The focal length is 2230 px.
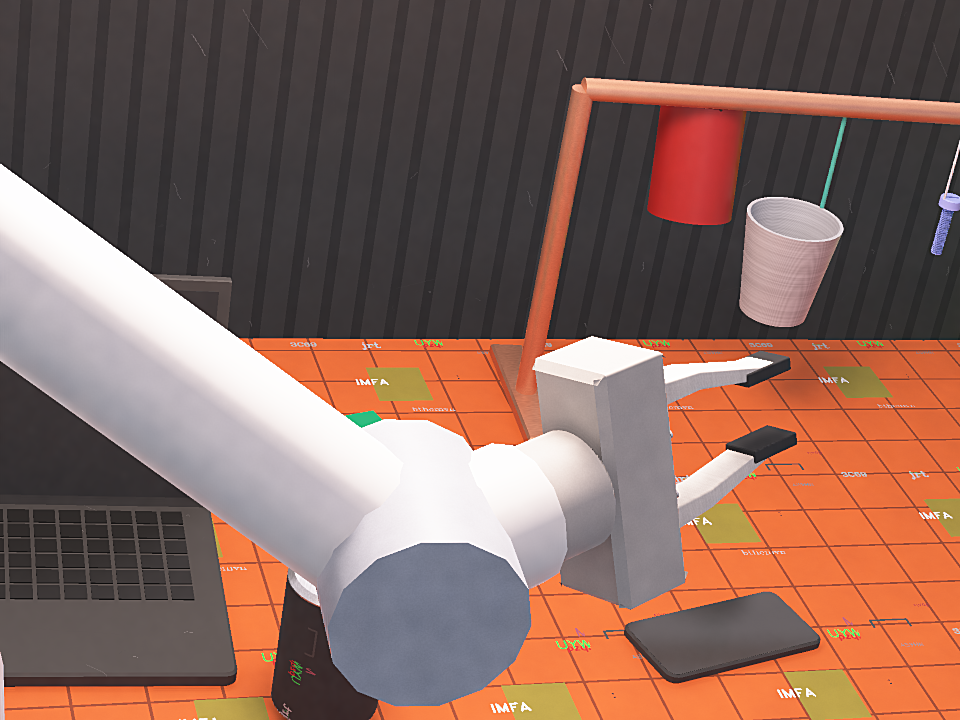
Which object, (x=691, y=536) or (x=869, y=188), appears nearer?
(x=691, y=536)

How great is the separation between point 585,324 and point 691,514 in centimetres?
123.6

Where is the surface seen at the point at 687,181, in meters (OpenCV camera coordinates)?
(0.173, -0.149, 1.853)

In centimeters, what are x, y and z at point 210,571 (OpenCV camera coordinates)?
(-19.8, 15.5, 163.4)

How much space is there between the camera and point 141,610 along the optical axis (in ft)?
5.187

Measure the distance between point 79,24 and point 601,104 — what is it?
54.3 centimetres

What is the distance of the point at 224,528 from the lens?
1.706 metres

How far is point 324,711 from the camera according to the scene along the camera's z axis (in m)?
1.500

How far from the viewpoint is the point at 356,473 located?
106.4 cm

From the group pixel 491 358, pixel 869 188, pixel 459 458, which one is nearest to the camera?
pixel 459 458

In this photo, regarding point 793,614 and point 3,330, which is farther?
point 793,614

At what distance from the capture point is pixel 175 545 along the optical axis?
65.12 inches

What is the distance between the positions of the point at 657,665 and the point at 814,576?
206 millimetres

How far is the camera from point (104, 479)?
1677 mm

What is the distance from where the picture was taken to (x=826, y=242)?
184.6cm

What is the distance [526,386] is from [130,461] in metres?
0.397

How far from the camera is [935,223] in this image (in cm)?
249.3

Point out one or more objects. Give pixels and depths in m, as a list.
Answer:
- cup (785, 258): 1.850 m
- mug (696, 164): 1.847 m
